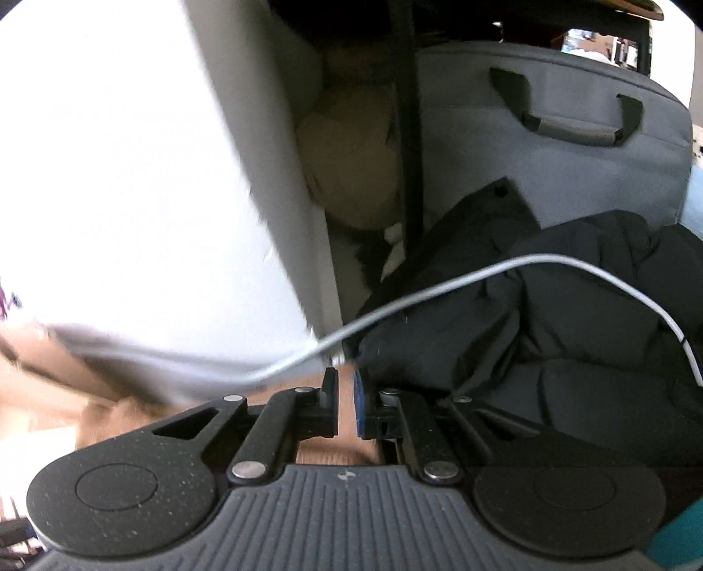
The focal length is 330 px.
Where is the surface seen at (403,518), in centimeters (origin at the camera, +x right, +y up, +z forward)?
(0.9, -3.7, 4.5)

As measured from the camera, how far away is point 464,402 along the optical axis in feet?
0.278

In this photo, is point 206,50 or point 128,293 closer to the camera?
point 206,50

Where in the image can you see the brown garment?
(334, 455)

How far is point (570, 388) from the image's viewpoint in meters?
0.192

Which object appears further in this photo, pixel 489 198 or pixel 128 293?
pixel 489 198

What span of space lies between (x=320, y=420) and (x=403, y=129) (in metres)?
0.236

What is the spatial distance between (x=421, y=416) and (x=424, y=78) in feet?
1.035

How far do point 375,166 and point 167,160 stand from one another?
0.292 m

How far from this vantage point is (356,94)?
1.245ft

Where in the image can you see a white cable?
(483,272)

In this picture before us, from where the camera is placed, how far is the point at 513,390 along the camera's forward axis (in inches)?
8.59

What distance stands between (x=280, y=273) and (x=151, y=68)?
13.9 centimetres

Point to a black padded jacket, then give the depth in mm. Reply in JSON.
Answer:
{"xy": [571, 330], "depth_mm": 228}

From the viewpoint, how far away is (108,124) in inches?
4.20

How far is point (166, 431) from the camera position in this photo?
6.7 cm

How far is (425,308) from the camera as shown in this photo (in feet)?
0.898

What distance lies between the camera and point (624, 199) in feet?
0.881

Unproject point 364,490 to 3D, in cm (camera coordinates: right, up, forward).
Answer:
(0.2, -3.5, 5.2)

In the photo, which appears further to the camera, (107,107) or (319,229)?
(319,229)

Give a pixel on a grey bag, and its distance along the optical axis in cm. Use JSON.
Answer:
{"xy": [549, 132], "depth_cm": 25.3}
